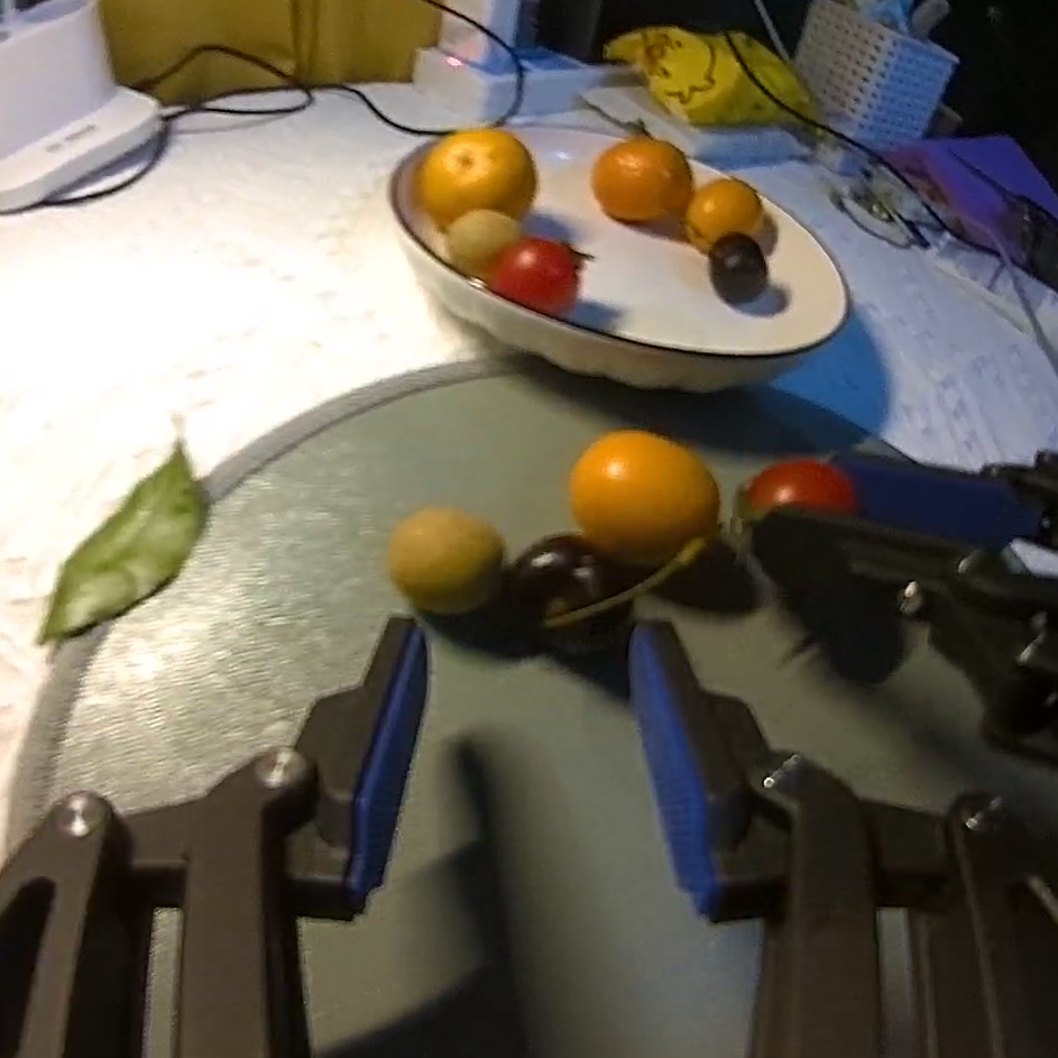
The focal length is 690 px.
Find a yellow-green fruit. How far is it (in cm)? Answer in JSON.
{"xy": [445, 557], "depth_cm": 14.1}
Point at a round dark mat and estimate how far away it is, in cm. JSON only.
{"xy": [530, 868], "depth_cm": 12.0}
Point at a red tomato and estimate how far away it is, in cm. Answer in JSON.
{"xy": [799, 489], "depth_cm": 14.9}
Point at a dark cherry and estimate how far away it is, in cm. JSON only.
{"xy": [560, 585], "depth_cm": 14.1}
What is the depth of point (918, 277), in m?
0.337
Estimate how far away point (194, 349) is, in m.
0.197
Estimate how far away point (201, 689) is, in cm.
13.0
